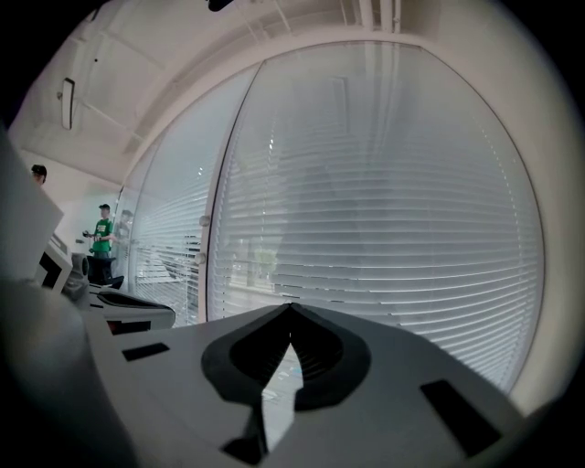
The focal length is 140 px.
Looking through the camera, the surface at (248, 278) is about 315 mm away.
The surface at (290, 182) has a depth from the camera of 317 mm.
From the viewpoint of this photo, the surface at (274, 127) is 368 mm away.
